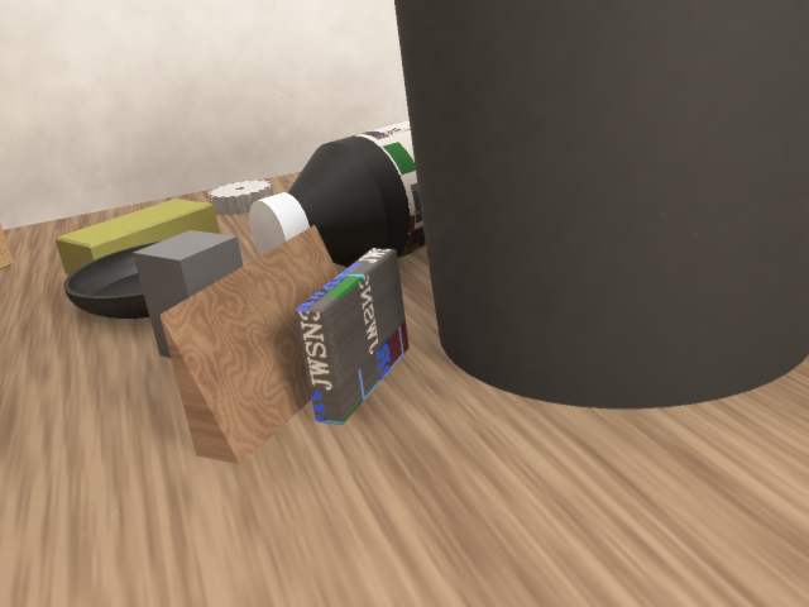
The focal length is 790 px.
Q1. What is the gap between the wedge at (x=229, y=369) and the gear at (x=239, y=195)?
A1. 22.5cm

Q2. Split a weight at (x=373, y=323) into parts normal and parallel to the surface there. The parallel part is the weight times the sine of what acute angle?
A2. 90°

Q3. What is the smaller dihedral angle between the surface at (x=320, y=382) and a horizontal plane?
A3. 90°

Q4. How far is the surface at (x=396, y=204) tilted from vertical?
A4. 7°

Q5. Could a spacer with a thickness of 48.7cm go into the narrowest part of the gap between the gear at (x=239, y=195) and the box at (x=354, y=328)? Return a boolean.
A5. false

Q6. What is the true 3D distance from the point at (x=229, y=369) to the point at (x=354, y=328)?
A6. 4.1cm

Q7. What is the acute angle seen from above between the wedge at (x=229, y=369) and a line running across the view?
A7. 64°

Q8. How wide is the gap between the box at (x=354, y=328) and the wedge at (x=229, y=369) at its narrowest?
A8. 0.7cm

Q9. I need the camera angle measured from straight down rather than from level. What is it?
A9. 68°

